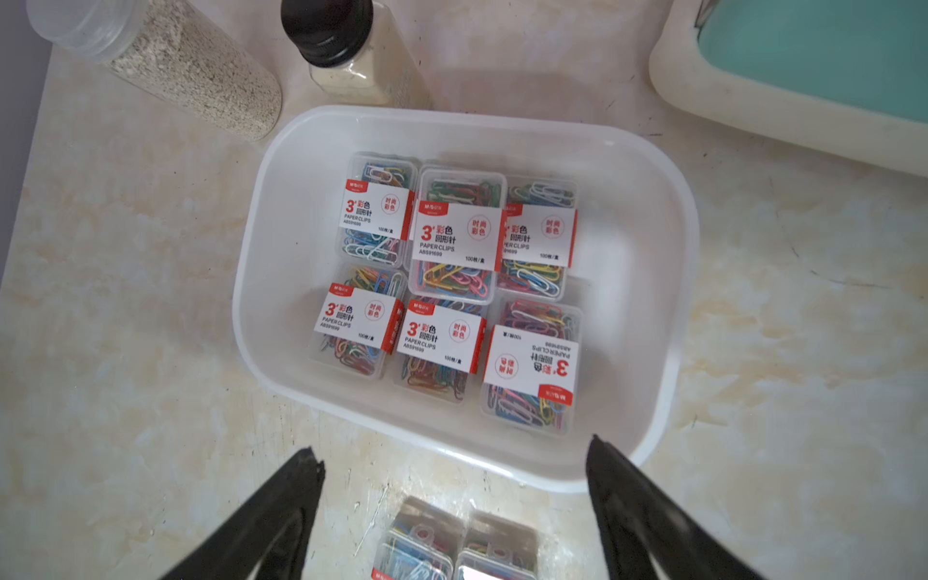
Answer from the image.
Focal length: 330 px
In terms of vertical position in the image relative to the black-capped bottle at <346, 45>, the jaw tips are further down.
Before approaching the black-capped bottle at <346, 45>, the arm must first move 6 centimetres to the left and 11 centimetres up.
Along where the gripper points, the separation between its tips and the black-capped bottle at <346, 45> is 13 centimetres.
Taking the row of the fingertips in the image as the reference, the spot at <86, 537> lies below it.
